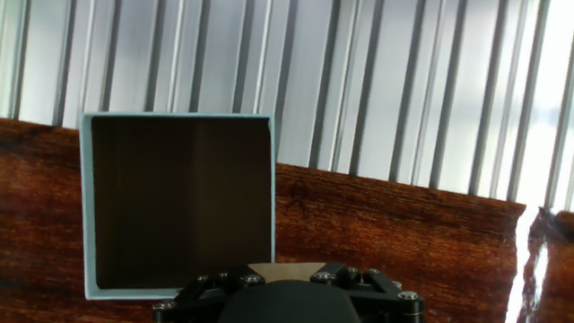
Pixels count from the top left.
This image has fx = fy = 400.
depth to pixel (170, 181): 38.4 centimetres.
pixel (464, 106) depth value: 39.7 centimetres.
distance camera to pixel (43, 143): 37.7 centimetres.
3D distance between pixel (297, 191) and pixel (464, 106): 18.3 centimetres.
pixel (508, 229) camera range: 40.5 centimetres.
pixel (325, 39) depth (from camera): 38.6 centimetres.
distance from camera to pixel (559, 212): 40.7 centimetres.
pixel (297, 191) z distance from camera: 39.4 centimetres.
